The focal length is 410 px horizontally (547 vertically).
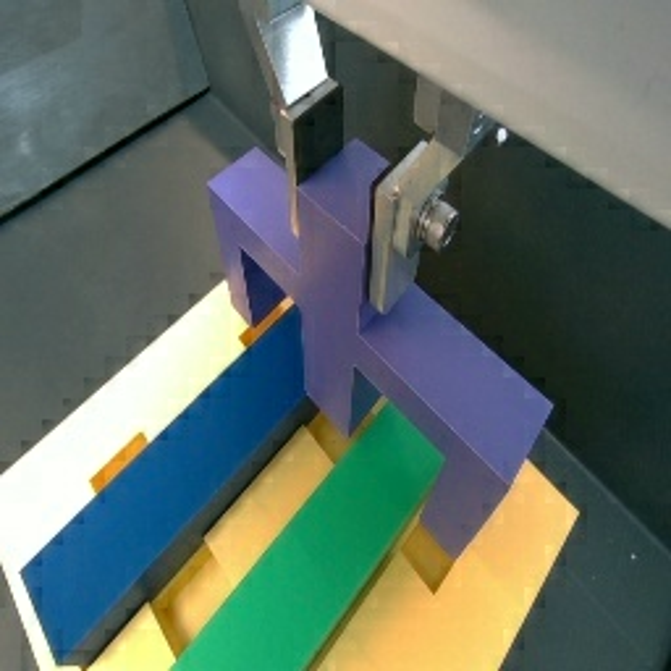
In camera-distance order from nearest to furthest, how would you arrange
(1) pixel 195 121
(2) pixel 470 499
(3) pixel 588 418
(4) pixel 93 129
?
(2) pixel 470 499, (3) pixel 588 418, (4) pixel 93 129, (1) pixel 195 121

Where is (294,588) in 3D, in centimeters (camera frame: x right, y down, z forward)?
(-1.4, 8.2, 17.6)

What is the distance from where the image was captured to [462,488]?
147 millimetres

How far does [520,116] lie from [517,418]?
90mm

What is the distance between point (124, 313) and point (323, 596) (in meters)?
0.250

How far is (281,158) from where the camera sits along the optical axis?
0.410m

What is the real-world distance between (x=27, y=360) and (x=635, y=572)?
44.1 centimetres

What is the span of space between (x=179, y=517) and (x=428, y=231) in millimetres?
149

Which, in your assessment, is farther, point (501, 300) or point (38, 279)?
point (38, 279)

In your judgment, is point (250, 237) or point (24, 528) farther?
point (24, 528)

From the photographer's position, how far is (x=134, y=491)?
0.193m

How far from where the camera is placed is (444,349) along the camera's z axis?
149 mm

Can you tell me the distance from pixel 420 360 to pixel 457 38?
91 mm

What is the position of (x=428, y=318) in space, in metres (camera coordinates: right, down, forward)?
(0.038, -0.005, 0.156)

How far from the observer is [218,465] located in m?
0.198

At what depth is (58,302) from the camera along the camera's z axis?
338 millimetres

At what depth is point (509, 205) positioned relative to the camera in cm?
25.9

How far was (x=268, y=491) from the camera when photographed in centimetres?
21.9

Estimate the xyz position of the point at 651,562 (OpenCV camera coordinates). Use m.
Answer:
(0.204, 0.108, 0.256)

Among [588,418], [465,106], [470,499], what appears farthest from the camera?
[588,418]

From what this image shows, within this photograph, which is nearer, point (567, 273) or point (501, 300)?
point (567, 273)

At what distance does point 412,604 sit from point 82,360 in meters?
0.273

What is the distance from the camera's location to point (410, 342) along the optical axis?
5.95 inches
